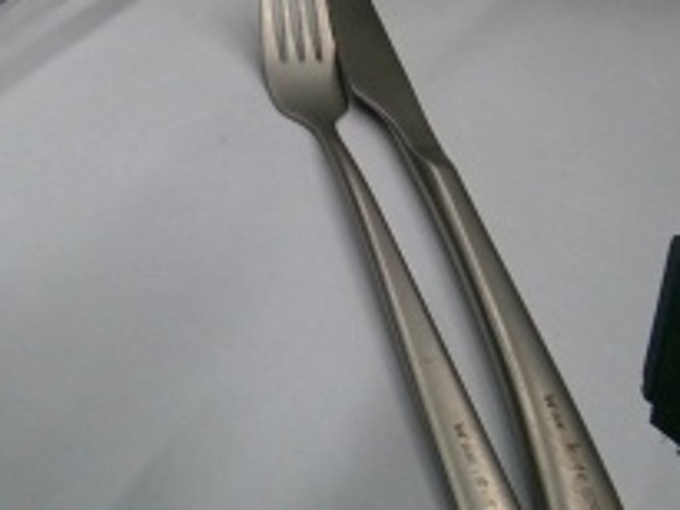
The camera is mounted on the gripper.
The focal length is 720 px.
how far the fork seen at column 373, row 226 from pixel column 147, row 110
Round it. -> Just about 3 inches.
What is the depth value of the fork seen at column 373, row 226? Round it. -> The camera is 7 inches from the fork seen at column 373, row 226.
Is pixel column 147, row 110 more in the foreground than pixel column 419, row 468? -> Nope.
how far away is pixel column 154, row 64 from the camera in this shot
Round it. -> The camera is 8 inches from pixel column 154, row 64.
